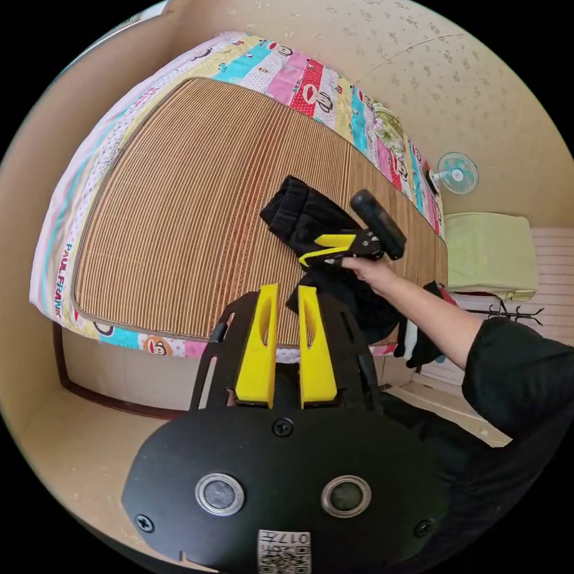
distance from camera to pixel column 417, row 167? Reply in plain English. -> Pixel column 417, row 167 sits 0.914 m from the camera.
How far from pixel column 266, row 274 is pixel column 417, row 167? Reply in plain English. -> The Euclidean distance from pixel column 417, row 167 to pixel column 266, row 274 measures 1.421 m.
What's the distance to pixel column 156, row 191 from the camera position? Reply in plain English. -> Along the camera's viewing axis, pixel column 156, row 191 is 0.312 m out.
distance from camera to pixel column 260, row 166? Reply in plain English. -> The depth of pixel column 260, row 166 is 0.419 m.
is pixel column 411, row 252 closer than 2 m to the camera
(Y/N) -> Y.
